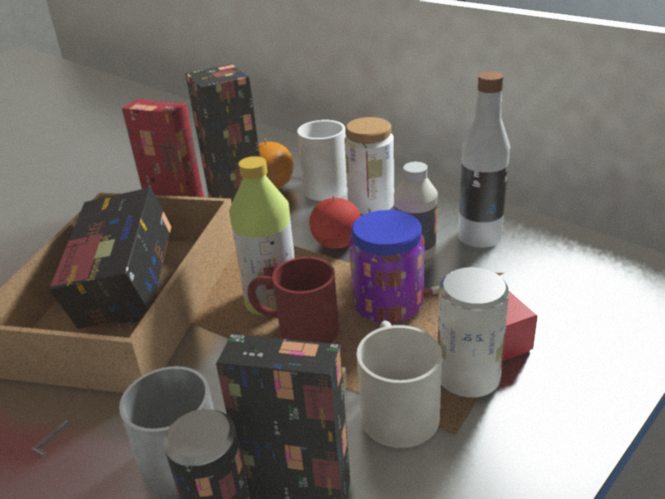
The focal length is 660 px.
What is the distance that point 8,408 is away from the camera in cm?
70.7

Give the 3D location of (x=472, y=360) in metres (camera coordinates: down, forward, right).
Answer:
(0.108, 0.644, 0.136)

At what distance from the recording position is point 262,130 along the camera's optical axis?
1306mm

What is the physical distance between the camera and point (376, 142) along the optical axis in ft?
3.061

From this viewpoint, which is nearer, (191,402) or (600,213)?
(191,402)

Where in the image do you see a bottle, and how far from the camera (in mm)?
(485,168), 843 mm

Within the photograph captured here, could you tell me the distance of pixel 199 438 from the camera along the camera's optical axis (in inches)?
18.98

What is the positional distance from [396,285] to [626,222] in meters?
0.466

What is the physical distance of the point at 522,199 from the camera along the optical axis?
1122mm

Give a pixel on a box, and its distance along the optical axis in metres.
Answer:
[112,259], 0.762 metres

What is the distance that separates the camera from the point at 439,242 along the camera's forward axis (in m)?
0.926

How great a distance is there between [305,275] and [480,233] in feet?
0.874

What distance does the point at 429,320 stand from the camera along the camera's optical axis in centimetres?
78.4

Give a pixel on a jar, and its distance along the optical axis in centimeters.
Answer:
(369, 164), 94.5 centimeters

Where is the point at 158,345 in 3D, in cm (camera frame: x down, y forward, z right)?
(10.5, 72.6, -19.1)

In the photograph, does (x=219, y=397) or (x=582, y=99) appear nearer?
(x=219, y=397)

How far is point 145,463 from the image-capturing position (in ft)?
1.925

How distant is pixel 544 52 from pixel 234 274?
558mm

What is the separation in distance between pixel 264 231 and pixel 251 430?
0.877 feet

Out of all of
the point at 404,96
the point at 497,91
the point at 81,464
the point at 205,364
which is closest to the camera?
the point at 81,464
